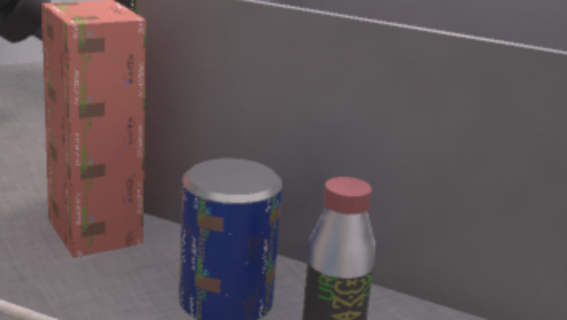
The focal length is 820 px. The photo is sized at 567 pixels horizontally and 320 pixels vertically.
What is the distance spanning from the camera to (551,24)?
2.768 ft

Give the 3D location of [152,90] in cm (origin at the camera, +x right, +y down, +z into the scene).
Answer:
(-11.8, -6.3, 72.8)

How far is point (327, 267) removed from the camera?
21.12 inches

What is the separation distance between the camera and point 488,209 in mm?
624

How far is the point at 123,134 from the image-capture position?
26.45 inches

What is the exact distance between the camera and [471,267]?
64.6 centimetres

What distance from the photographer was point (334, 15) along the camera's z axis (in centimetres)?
62.8

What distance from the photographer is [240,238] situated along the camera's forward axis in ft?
1.92

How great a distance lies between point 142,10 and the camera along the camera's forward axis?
70.5 cm

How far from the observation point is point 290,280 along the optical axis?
68.6 cm
